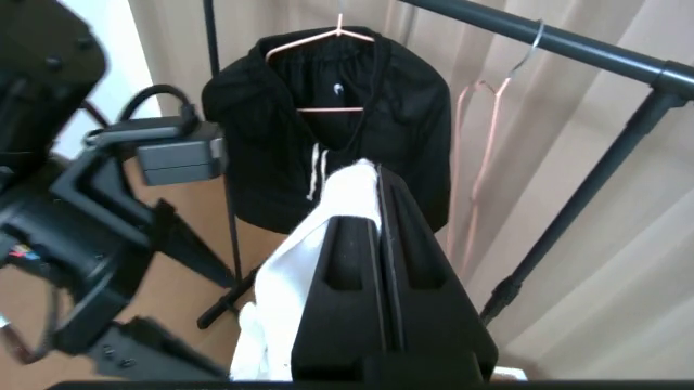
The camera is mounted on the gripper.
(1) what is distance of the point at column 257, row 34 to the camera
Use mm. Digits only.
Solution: 1149
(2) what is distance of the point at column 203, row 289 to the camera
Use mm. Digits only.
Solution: 1387
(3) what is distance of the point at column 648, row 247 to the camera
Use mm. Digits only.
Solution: 777
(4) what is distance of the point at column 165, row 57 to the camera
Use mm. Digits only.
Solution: 1594
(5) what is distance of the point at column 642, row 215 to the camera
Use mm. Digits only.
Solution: 753
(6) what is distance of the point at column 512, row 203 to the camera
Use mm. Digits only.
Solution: 922
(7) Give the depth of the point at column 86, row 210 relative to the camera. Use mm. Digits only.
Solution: 198
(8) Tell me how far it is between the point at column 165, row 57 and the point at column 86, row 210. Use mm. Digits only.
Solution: 1677
